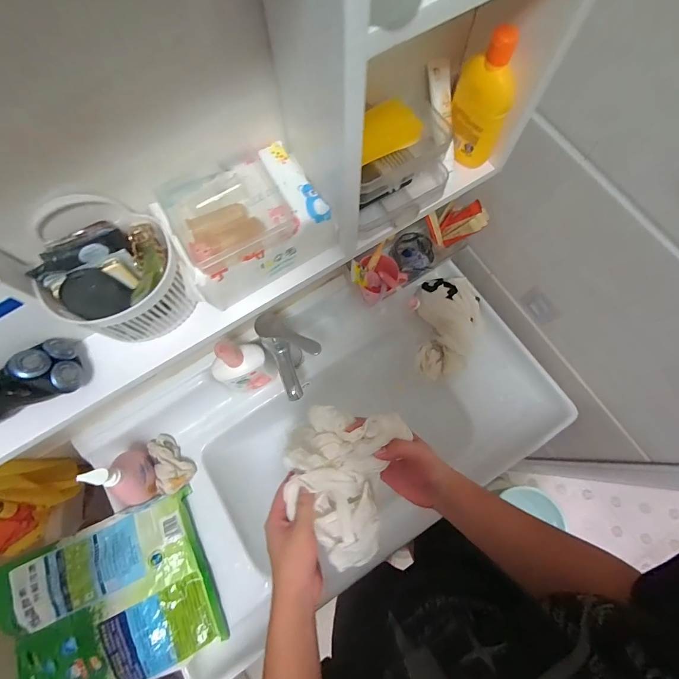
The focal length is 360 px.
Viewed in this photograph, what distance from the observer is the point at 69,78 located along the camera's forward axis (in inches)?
11.32

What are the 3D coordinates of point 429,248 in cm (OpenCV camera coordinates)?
(17.3, -17.6, 69.7)

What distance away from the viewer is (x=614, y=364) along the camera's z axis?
1.906ft

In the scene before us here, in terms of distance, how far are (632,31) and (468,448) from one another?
0.633 metres

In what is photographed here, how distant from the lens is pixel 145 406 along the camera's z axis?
2.231 ft

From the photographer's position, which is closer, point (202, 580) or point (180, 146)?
point (180, 146)

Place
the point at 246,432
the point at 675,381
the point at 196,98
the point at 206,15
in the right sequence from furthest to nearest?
the point at 246,432 → the point at 675,381 → the point at 196,98 → the point at 206,15

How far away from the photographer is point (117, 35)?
0.957 feet

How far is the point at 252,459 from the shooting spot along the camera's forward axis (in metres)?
0.759

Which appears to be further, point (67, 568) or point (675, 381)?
point (67, 568)

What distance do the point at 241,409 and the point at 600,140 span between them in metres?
0.710

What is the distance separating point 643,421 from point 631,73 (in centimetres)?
49.9

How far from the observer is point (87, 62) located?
290 mm

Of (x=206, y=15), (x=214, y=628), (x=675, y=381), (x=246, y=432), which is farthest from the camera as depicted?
(x=246, y=432)

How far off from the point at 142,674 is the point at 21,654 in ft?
0.676

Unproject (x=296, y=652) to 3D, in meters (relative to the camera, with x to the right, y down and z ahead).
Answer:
(-0.046, 0.336, 0.388)

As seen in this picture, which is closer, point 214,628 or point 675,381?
point 675,381

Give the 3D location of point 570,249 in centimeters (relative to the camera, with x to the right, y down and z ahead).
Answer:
(34.4, -13.4, 53.9)

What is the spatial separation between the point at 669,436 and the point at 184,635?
818 millimetres

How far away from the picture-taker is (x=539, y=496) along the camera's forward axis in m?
1.133

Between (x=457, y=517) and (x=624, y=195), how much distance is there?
1.416ft

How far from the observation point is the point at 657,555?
1.304 meters

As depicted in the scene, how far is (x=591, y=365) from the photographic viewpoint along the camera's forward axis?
62.5 centimetres
